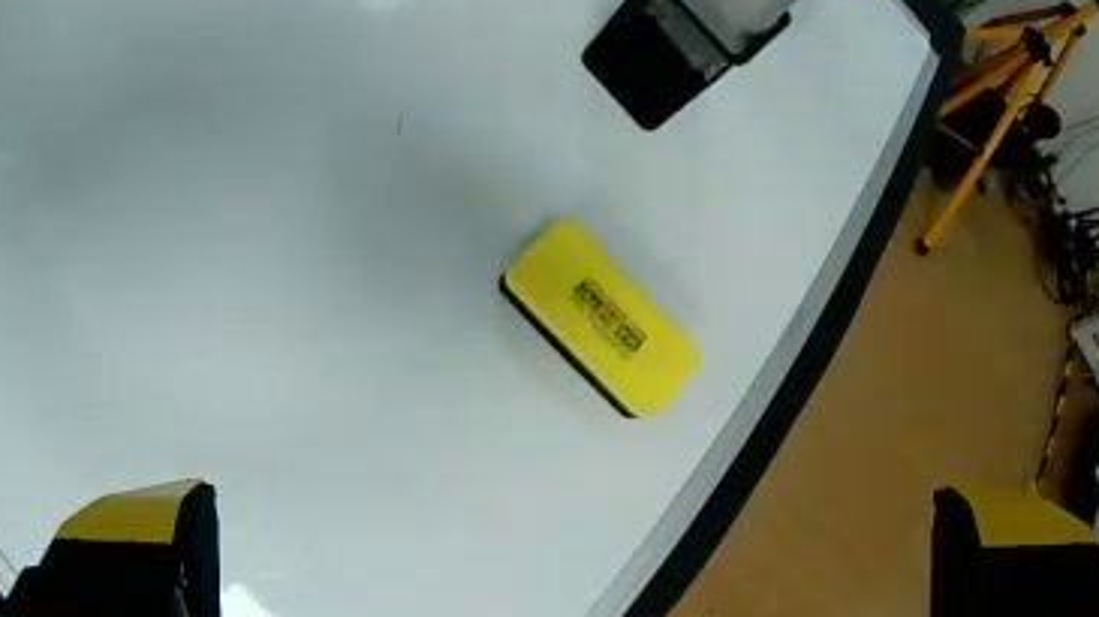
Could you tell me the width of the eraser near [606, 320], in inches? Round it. 2 inches
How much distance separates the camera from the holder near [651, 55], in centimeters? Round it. 37 centimeters
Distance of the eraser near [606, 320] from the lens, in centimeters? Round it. 32 centimeters
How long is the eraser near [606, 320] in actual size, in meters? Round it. 0.11 meters
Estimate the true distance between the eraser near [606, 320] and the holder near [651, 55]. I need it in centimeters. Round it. 16 centimeters
